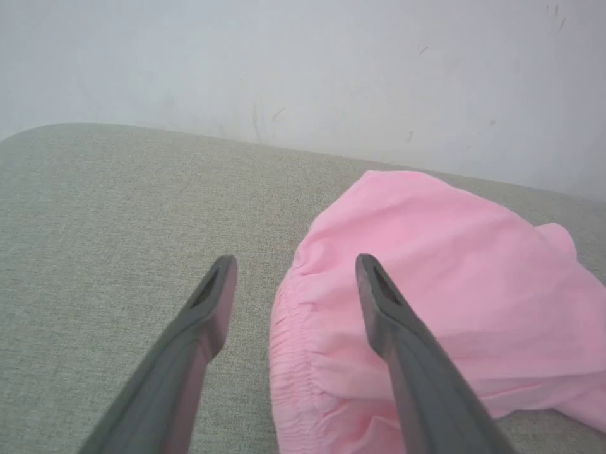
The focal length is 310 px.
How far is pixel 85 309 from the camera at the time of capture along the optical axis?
0.185 meters

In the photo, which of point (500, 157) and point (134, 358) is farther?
point (500, 157)

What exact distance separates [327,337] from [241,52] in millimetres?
463

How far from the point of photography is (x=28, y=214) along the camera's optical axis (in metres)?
0.243

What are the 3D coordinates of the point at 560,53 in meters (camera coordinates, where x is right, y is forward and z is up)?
(0.382, 0.432, 0.258)

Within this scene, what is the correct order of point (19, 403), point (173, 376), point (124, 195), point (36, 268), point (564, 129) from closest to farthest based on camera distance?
point (173, 376) < point (19, 403) < point (36, 268) < point (124, 195) < point (564, 129)

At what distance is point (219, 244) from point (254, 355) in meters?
0.091

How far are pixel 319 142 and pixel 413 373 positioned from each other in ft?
1.705

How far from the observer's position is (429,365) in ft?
0.214

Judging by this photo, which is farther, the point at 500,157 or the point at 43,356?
the point at 500,157

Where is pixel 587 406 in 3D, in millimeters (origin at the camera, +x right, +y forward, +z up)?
(158, 164, -100)

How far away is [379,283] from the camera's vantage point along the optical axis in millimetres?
92

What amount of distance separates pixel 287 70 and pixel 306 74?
30 mm

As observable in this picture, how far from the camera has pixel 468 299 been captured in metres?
0.148

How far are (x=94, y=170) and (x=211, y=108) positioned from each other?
10.63 inches

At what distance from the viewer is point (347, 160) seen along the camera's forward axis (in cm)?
39.5

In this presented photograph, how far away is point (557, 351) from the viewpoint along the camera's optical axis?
0.483 ft

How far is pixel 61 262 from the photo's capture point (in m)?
0.209

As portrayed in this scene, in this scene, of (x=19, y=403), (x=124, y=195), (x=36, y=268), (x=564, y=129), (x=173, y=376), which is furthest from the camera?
(x=564, y=129)

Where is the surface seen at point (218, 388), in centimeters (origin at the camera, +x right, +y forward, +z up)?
(-4.3, 16.1, -8.3)

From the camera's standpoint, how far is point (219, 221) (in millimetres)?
257

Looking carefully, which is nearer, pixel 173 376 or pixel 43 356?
pixel 173 376

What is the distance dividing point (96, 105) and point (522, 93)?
70.7 cm
